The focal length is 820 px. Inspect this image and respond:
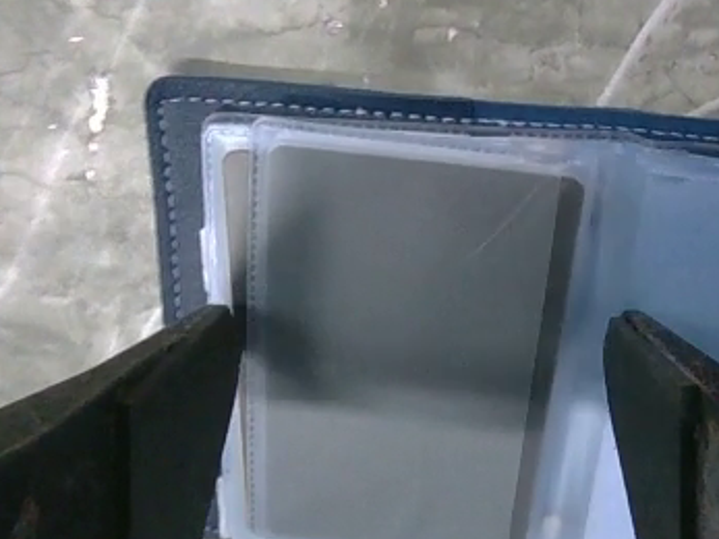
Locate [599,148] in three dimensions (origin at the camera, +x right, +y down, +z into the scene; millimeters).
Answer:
(40, -20, 133)

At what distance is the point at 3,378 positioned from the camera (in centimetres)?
18.6

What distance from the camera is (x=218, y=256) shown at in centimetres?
15.6

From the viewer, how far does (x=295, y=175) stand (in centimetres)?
14.4

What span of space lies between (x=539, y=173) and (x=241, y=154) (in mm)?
52

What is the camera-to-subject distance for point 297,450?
166 millimetres

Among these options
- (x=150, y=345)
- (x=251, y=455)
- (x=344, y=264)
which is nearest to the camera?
(x=150, y=345)

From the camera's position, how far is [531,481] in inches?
6.36

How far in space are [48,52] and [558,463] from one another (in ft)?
0.40

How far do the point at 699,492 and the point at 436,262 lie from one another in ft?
0.21

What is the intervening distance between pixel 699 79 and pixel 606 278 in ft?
0.12

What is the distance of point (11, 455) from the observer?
8.1 cm

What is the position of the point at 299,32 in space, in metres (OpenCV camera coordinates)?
(-0.010, -0.041, 0.142)

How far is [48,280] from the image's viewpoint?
173 millimetres

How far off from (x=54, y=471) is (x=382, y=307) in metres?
0.07

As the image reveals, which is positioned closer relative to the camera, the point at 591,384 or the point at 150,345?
the point at 150,345

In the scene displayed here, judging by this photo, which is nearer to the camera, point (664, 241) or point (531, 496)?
point (664, 241)

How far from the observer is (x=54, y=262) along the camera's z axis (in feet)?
0.56

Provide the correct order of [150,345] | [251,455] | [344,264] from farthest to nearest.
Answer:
[251,455], [344,264], [150,345]

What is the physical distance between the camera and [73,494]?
9.3 cm

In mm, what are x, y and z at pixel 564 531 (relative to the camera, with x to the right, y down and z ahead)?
(42, 54, 165)

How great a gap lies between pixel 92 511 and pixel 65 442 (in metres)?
0.01
